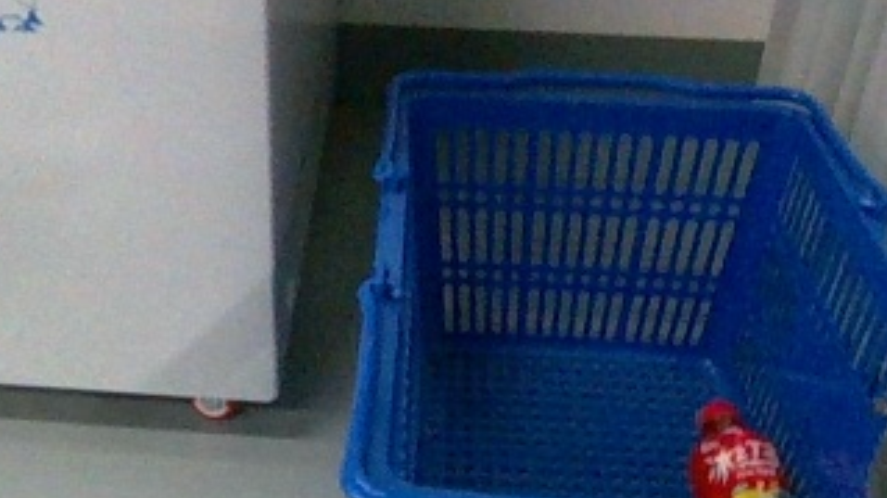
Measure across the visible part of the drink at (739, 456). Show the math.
Physical span ≈ 5.8 cm
Edge pixels: (690, 456), (777, 456)
Span in pixels = 777 - 690 = 87 px
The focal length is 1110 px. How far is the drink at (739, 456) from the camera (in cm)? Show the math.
Depth = focal length * physical span / span in pixels = 1110 * 5.8 / 87 = 74.0 cm
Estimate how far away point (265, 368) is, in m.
0.820
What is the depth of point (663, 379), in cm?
91.8
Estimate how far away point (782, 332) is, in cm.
81.4
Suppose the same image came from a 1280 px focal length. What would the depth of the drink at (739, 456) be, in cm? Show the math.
Depth = focal length * physical span / span in pixels = 1280 * 5.8 / 87 = 85.3 cm
